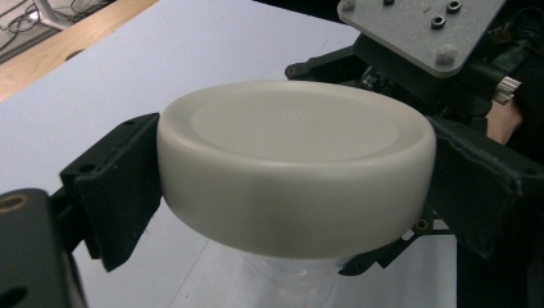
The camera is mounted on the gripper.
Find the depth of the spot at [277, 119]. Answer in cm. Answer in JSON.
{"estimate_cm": 8.3}
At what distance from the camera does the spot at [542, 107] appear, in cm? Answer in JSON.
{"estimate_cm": 17.4}
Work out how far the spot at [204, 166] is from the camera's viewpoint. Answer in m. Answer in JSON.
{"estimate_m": 0.065}
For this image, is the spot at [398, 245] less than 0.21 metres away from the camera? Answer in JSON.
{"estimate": true}
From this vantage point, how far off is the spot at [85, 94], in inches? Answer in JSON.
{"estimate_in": 13.3}
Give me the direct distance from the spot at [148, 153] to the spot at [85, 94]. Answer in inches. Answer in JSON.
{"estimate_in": 12.9}
